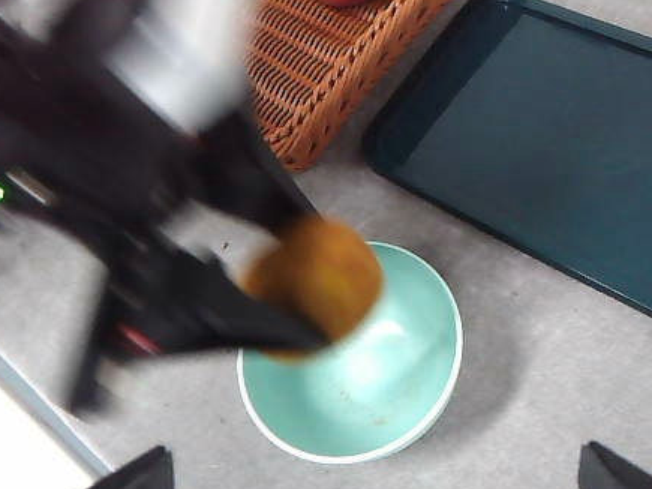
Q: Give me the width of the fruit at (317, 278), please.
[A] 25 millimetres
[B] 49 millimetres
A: [B]
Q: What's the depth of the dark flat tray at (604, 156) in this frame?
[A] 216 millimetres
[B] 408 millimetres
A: [B]
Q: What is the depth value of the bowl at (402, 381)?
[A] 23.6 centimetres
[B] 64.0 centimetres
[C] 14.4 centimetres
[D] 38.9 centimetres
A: [D]
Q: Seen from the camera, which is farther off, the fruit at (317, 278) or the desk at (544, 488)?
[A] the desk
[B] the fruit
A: [A]
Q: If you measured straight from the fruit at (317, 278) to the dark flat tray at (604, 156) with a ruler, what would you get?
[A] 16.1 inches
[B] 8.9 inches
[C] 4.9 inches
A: [B]
